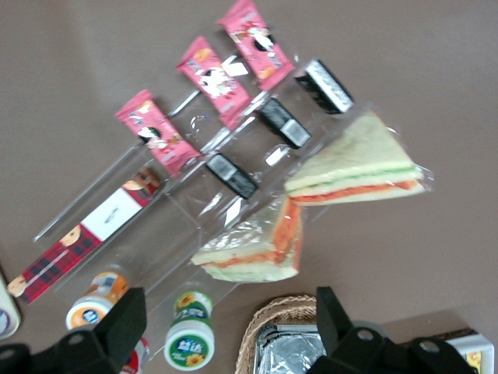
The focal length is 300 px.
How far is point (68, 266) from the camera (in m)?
0.42
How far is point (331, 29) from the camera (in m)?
0.50
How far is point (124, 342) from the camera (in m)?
0.12
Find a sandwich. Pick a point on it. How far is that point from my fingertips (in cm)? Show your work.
Where the fingertips would meet: pixel (233, 290), depth: about 15.5 cm
Sandwich: pixel (260, 251), depth: about 30.4 cm
Forward = object depth - fingertip depth = 30.4 - 15.5 = 14.9 cm
Right of the fingertips: about 1.8 cm
Down from the fingertips: about 1.1 cm
Total distance = sqrt(forward^2 + right^2 + down^2) = sqrt(14.9^2 + 1.8^2 + 1.1^2) = 15.0 cm
